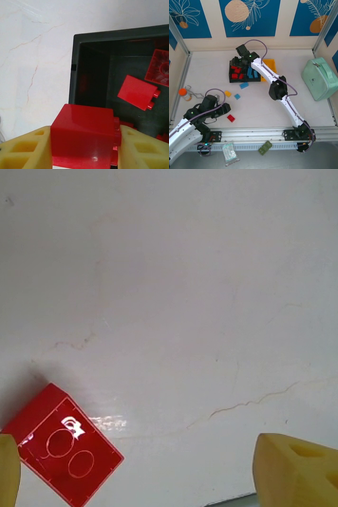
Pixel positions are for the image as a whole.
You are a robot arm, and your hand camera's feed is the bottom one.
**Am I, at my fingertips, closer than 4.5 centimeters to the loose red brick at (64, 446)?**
no

